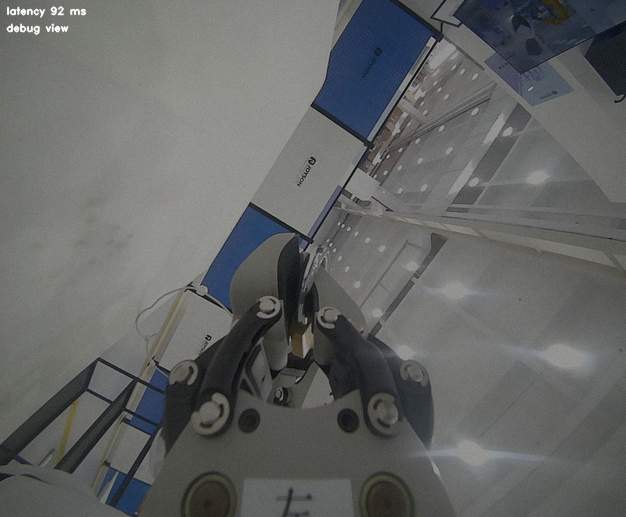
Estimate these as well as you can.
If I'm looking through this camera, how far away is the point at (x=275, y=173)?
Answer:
Around 2.62 m.
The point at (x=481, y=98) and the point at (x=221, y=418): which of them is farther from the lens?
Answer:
The point at (x=481, y=98).
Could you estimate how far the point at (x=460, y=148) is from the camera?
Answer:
Close to 5.32 m.
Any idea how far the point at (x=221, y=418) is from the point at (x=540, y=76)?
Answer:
Roughly 3.23 m.
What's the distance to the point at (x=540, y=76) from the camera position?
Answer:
That's 1.83 m.
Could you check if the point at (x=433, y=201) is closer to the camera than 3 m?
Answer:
no
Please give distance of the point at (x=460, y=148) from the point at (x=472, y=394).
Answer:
5.19 m
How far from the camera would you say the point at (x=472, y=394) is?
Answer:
3.88 m, roughly.
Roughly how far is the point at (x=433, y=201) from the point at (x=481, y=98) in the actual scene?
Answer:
About 2.66 m apart.
